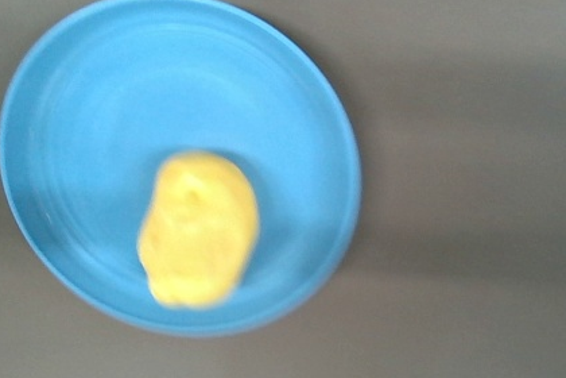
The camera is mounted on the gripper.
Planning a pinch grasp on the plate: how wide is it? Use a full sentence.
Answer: The width across the plate works out to 0.200 metres.
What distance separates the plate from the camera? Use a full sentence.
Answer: From where the picture was taken, the plate is about 0.278 metres away.
